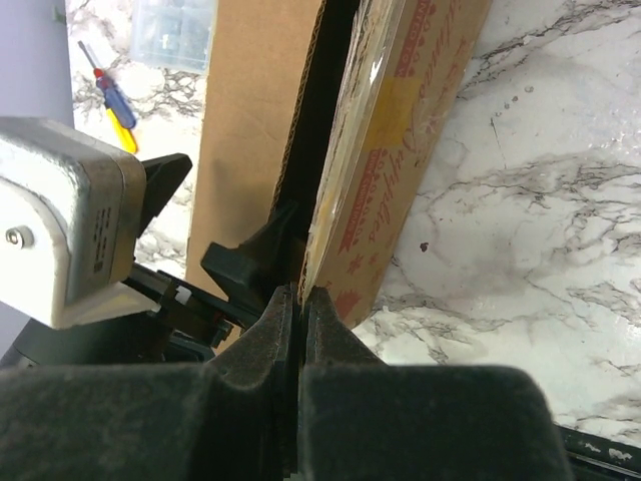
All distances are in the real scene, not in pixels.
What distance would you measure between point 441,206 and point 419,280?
0.238 ft

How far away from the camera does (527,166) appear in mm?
315

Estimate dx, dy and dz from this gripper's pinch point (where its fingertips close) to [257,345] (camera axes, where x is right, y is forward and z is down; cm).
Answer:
(-0.9, -6.0, 0.4)

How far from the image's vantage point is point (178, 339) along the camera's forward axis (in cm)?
50.1

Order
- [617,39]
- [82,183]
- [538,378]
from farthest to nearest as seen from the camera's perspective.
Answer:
[538,378] → [617,39] → [82,183]

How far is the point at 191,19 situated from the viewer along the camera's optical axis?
1.608 feet

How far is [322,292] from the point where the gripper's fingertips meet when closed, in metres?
0.018

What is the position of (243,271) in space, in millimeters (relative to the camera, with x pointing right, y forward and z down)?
(-32, 156, 11)

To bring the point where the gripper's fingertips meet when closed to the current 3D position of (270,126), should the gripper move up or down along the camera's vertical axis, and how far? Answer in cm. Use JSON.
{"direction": "up", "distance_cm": 8.5}

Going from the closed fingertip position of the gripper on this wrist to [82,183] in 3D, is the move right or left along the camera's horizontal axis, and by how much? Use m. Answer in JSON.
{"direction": "left", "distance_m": 0.058}

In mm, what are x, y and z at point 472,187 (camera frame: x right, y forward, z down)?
(129, 340, -48)

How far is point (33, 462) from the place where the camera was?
0.097ft

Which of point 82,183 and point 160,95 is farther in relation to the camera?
point 160,95

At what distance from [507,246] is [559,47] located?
157 millimetres

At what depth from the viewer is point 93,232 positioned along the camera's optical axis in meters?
0.116

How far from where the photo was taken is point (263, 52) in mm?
212

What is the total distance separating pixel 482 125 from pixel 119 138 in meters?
0.526

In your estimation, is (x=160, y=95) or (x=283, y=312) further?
(x=160, y=95)

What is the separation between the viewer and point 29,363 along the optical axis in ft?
0.516

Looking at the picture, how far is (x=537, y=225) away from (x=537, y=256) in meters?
0.025

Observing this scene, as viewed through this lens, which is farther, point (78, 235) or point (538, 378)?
point (538, 378)

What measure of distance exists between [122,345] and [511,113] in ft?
1.048

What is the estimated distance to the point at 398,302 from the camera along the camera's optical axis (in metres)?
0.391

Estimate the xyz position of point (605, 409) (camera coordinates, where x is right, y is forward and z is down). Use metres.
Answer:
(0.221, 0.304, 0.130)

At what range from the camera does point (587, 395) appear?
1.015 ft

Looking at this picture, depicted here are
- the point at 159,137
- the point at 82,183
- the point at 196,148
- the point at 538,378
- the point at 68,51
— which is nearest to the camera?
the point at 82,183

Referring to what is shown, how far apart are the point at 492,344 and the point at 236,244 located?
240mm
